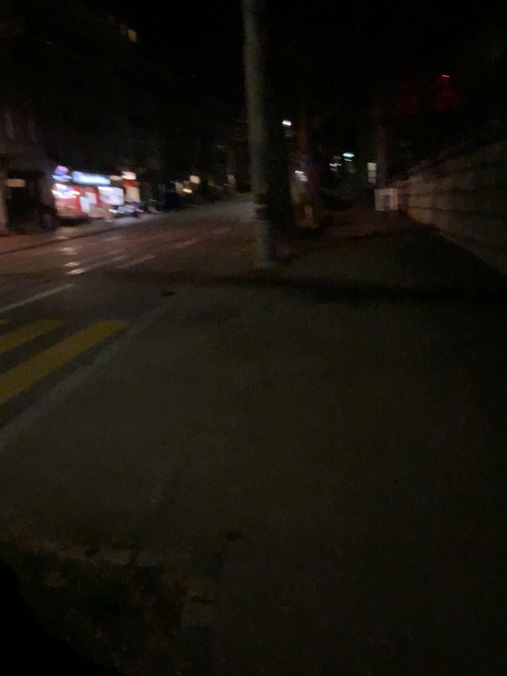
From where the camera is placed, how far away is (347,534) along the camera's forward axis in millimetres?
2631

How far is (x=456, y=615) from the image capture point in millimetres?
2063

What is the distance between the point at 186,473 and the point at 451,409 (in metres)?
1.84

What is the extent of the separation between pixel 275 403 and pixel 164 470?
1236 mm

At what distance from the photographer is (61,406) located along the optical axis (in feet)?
16.2

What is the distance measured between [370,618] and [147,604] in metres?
0.84

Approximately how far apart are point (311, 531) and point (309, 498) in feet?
1.02

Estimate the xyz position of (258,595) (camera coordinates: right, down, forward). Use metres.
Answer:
(0.02, 0.98, 2.26)

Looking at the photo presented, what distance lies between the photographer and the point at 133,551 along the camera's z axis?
2604 millimetres

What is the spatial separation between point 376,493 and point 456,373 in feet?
6.90

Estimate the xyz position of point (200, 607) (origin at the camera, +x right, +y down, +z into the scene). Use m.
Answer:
(-0.20, 1.01, 2.24)

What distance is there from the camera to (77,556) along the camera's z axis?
100 inches

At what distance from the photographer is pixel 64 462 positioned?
3.84 m

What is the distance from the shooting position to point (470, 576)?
2267 millimetres

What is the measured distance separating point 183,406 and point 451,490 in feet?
7.36

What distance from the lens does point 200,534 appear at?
107 inches

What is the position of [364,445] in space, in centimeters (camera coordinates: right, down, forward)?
(66, 64, 356)

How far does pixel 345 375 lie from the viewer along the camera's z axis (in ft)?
16.3
